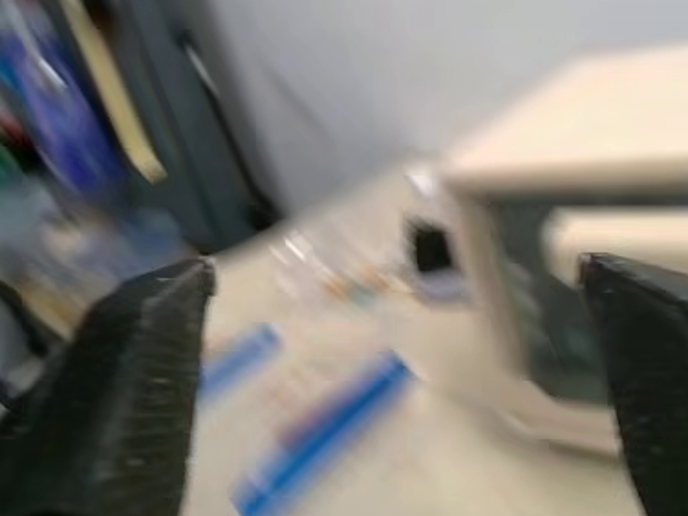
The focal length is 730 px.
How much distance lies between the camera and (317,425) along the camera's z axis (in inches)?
17.77

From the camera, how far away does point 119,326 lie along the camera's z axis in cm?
7.7

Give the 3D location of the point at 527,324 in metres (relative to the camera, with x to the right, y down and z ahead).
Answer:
(0.100, 0.036, 0.391)

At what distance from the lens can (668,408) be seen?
0.077 m

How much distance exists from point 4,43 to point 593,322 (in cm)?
135.7

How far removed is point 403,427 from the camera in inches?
19.88

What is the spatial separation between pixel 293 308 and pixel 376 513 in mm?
317

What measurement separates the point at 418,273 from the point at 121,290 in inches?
21.78

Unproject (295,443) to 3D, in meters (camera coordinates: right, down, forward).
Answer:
(-0.029, 0.112, 0.440)

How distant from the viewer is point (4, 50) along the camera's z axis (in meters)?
1.251

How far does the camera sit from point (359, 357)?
1.990 feet

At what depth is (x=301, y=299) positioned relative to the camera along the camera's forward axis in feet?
2.438

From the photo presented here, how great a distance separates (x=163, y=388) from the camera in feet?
0.261

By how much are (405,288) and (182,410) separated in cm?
60.1

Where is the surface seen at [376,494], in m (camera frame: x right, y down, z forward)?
(0.020, 0.148, 0.456)

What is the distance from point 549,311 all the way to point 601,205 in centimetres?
8.4

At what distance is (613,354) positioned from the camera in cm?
9.3
